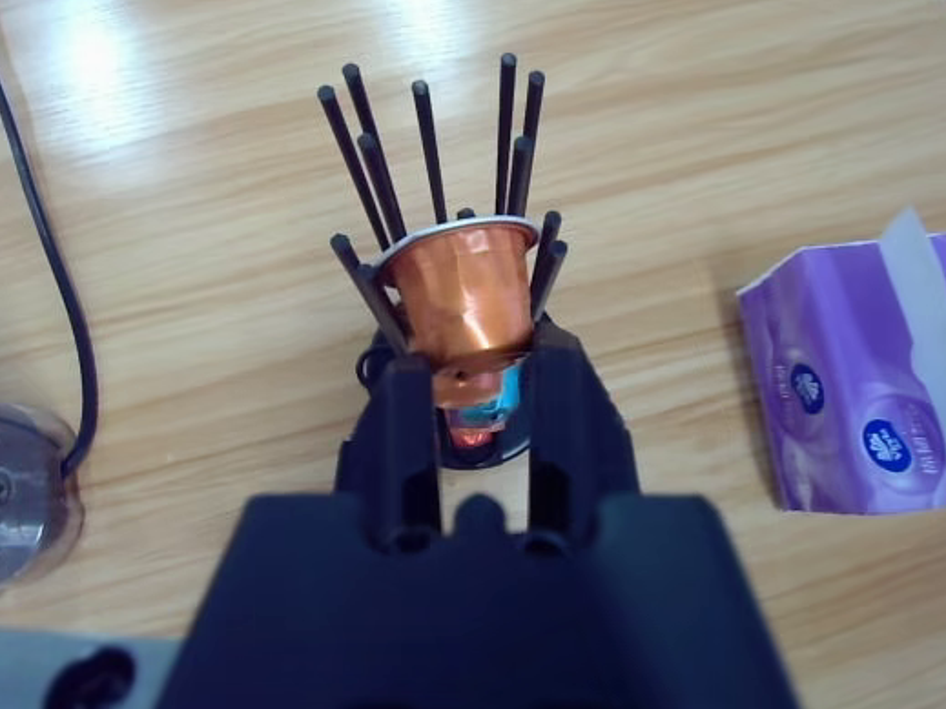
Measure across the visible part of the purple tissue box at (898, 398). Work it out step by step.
Physical size ≈ 11.9 cm
Opposite edges: (866, 241), (921, 509)
Size in the image = √((921 − 866)² + (509 − 241)²) = 274 px
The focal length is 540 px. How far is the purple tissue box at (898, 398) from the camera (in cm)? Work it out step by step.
Depth = focal length × physical size / size in the image = 540 × 11.9 / 274 = 23.5 cm
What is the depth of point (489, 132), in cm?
33.7
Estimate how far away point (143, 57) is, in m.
0.349
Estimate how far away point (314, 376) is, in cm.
30.2
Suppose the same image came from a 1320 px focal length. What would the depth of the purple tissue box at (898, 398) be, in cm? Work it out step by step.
Depth = focal length × physical size / size in the image = 1320 × 11.9 / 274 = 57.3 cm
